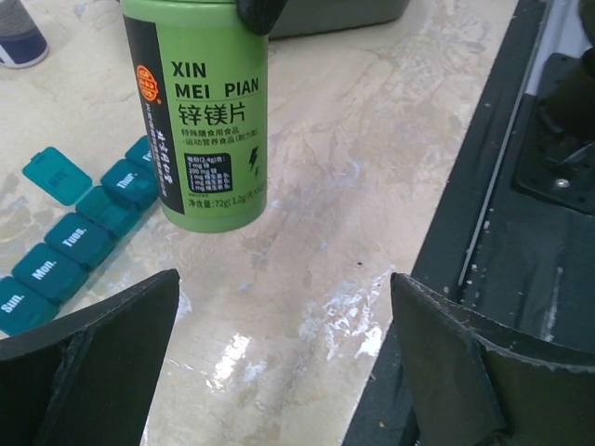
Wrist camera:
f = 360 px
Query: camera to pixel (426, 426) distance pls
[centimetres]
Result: Estimated at 10.6 centimetres.
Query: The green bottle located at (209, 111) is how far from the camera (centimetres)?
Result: Somewhere near 12.5 centimetres.
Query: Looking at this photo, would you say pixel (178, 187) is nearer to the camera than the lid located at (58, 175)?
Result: yes
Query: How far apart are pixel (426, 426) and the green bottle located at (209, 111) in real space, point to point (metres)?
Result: I'd say 0.122 metres.
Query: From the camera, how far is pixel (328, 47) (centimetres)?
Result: 40.1 centimetres from the camera.
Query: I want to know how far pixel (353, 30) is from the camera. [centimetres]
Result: The camera is 41.8 centimetres from pixel (353, 30).
